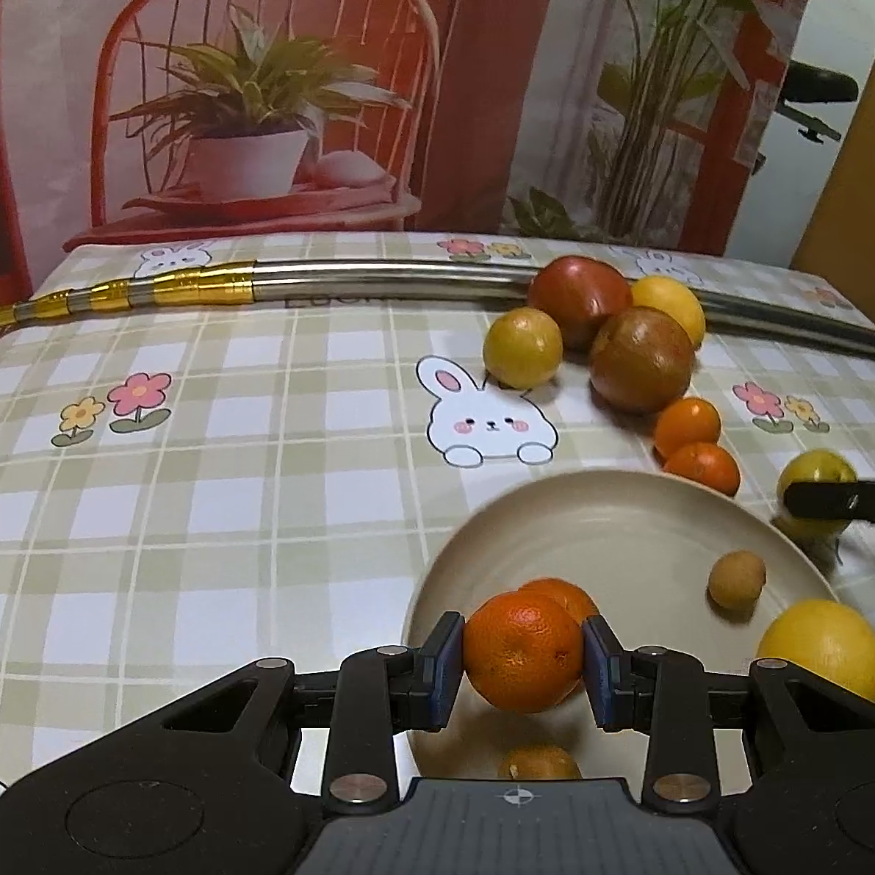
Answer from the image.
gripper opening for the lemon at x=523, y=343: 43 mm
the lemon at x=523, y=343 distance to camera: 285 mm
the lemon at x=523, y=343–the cream plate at x=638, y=538 distance: 121 mm
